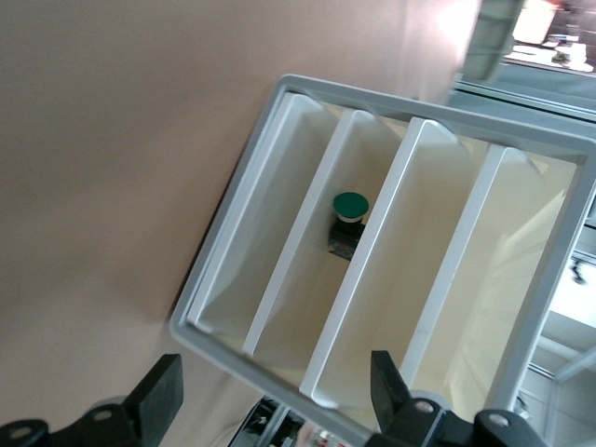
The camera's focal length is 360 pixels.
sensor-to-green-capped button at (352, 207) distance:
14.8 in
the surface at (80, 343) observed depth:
10.8 in
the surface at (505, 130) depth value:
11.2 in
